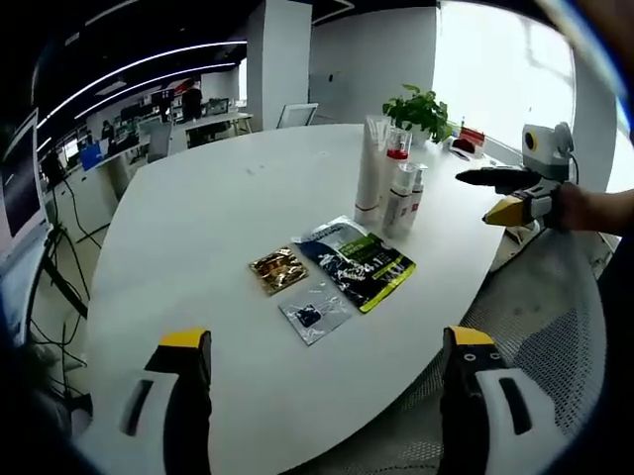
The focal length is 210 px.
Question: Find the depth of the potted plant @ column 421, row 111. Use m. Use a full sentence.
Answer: The potted plant @ column 421, row 111 has a depth from the camera of 0.807 meters.

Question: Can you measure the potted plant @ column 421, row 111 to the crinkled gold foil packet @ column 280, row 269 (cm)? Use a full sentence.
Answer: The straight-line distance between the potted plant @ column 421, row 111 and the crinkled gold foil packet @ column 280, row 269 is 100.5 centimeters.

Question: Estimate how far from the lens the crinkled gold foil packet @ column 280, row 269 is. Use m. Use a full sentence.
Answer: The range from the camera to the crinkled gold foil packet @ column 280, row 269 is 0.280 meters.

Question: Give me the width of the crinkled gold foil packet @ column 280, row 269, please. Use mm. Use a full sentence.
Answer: In reality, the crinkled gold foil packet @ column 280, row 269 is 60 millimeters wide.

